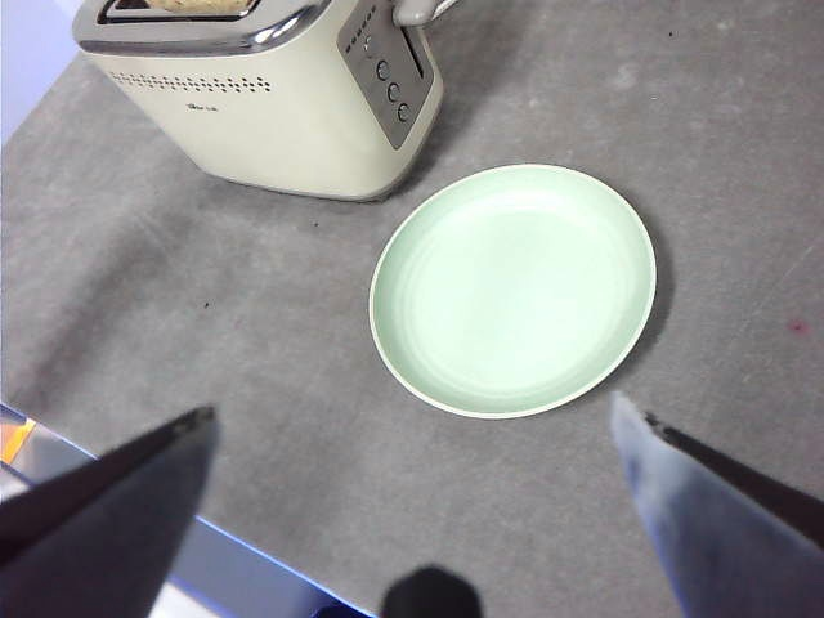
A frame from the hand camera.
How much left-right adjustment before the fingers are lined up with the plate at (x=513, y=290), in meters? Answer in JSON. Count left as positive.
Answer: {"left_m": -0.066}
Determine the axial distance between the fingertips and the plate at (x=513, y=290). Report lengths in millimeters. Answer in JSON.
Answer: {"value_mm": 275}
